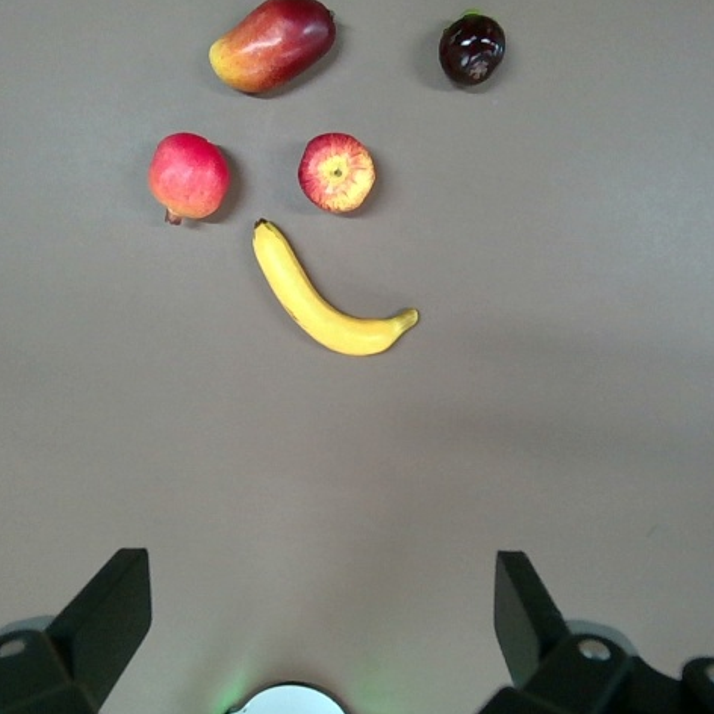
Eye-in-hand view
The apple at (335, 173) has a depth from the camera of 54.7 centimetres.
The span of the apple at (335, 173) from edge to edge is 6.9 centimetres.
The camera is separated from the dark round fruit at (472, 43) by 52.9 centimetres.
